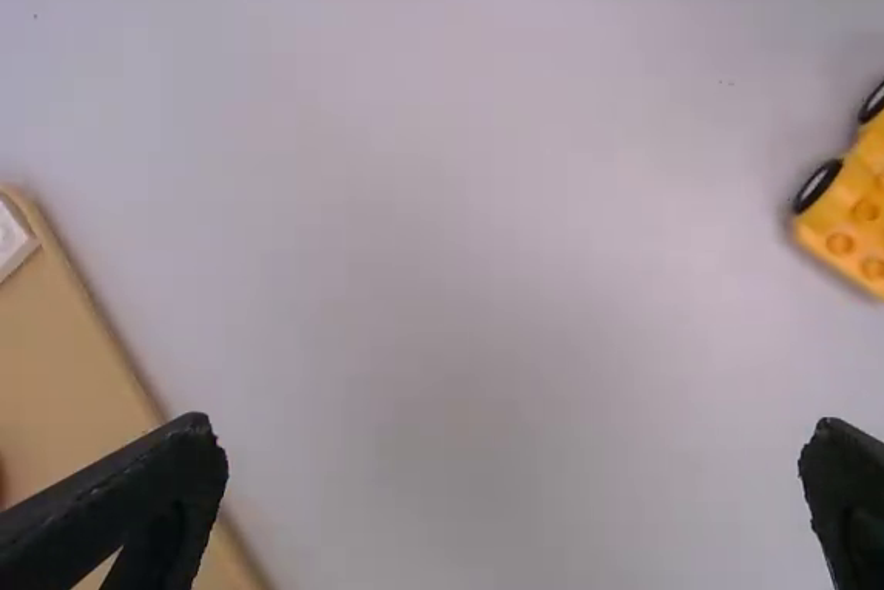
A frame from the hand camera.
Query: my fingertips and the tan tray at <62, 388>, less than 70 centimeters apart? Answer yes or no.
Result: yes
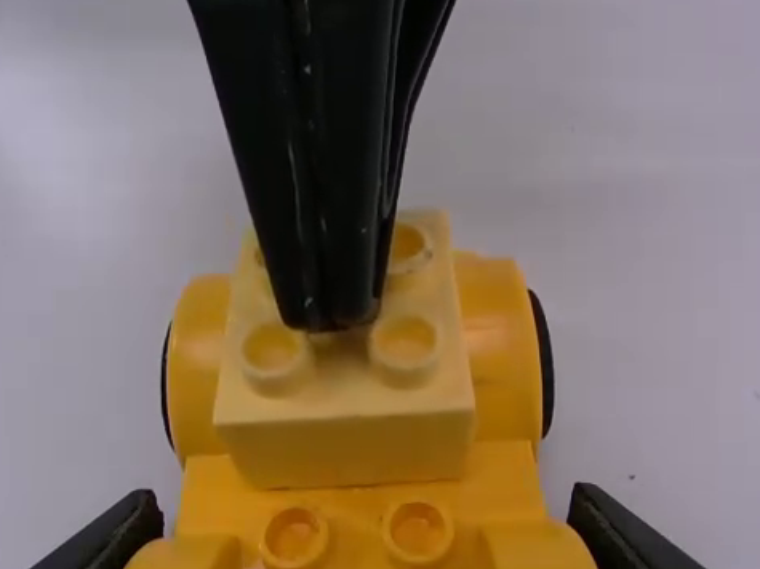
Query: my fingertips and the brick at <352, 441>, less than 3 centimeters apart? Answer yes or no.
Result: yes
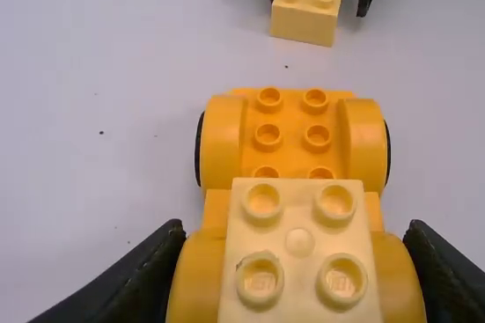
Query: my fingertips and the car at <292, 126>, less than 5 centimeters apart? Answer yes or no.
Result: yes
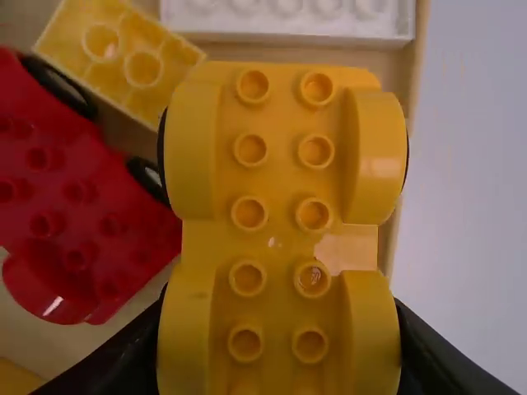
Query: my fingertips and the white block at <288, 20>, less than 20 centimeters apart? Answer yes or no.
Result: yes
